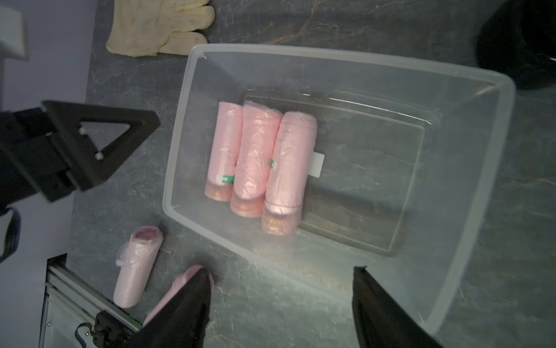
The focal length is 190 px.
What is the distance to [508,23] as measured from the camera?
7.77 inches

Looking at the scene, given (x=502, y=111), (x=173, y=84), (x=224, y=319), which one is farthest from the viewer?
(x=173, y=84)

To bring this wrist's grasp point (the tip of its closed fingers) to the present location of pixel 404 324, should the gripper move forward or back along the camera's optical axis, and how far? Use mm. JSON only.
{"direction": "back", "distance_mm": 38}

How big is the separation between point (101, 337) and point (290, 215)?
19.77 inches

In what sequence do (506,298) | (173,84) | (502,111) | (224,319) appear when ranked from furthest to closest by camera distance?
1. (173,84)
2. (224,319)
3. (506,298)
4. (502,111)

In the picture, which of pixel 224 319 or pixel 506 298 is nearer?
pixel 506 298

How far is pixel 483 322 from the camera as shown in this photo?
0.208 metres

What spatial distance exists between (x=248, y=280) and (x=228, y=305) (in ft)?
0.189

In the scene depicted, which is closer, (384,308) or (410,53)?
(384,308)

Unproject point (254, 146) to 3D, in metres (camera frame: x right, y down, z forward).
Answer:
(-0.029, -0.027, 0.233)

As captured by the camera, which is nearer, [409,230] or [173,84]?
[409,230]

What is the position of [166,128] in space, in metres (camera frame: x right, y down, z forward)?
(-0.201, -0.069, 0.348)

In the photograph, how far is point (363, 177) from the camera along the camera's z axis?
0.244 metres

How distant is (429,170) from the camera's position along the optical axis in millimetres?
222

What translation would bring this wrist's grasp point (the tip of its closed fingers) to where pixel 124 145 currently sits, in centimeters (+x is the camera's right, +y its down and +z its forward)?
(-13.7, -7.1, 7.7)

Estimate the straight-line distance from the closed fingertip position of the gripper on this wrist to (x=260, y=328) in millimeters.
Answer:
268

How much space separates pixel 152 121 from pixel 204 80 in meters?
0.074

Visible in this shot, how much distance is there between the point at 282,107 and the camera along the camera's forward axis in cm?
27.6

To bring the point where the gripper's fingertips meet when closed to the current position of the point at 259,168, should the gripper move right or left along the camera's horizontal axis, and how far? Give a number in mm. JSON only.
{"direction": "left", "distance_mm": 23}

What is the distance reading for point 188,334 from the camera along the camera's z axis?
0.265 feet

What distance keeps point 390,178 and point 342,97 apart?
0.111 metres

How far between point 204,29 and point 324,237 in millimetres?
349

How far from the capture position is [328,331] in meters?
0.262

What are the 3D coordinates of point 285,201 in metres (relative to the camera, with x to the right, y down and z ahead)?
(0.008, 0.033, 0.225)

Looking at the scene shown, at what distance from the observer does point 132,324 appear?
0.388 metres

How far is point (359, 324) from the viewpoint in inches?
3.12

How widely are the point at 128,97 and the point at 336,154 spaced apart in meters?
0.405
